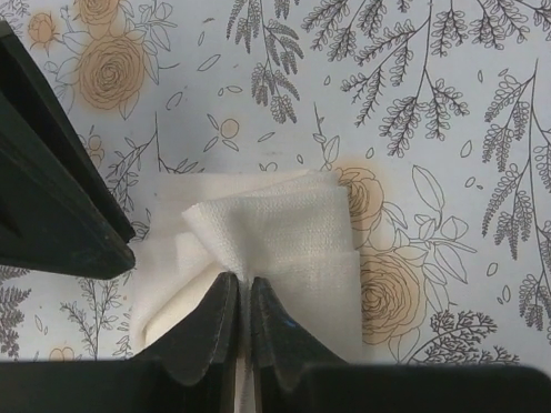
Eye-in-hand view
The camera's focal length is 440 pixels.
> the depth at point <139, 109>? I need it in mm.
220 mm.
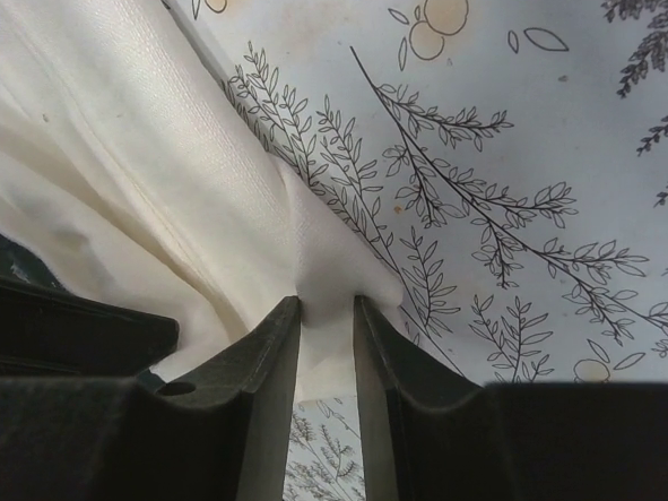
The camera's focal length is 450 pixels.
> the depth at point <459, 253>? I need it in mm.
129 mm.
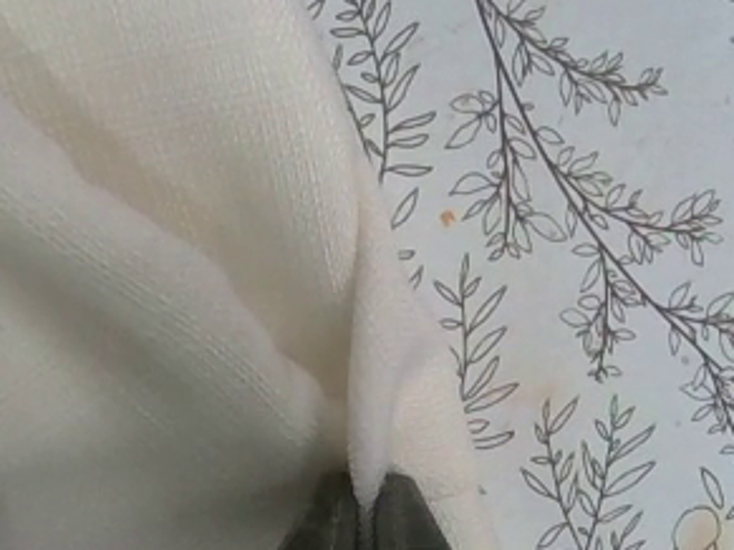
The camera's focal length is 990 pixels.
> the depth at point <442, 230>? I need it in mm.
156 mm.
